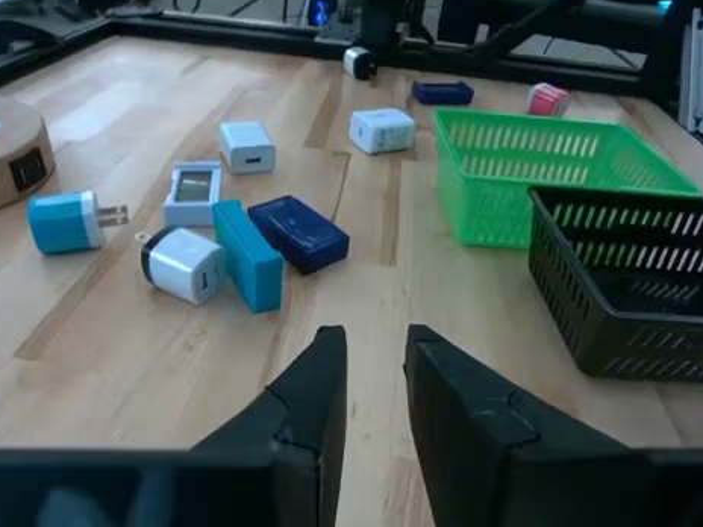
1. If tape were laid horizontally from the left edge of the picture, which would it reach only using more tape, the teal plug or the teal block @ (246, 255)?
the teal block
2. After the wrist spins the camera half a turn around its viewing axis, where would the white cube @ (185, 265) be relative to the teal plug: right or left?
left
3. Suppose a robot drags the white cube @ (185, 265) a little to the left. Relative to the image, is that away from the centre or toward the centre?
away from the centre
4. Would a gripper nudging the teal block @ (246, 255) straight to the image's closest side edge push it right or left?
left
